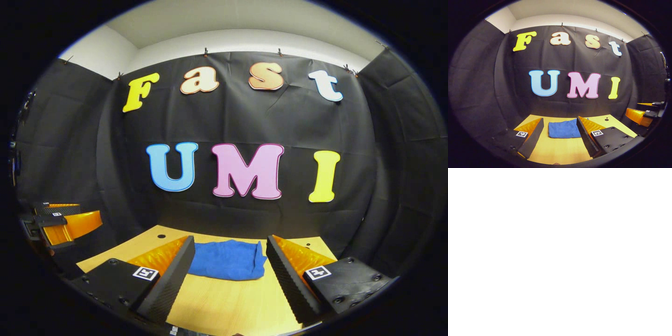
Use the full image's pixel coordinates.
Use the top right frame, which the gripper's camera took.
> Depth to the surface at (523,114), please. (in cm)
About 77.9cm
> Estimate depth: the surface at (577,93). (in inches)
About 27.5in
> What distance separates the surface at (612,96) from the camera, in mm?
About 695mm
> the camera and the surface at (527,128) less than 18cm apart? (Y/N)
Y
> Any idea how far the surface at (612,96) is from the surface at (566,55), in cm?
About 71.8cm
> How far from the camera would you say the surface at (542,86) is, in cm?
About 69.5cm
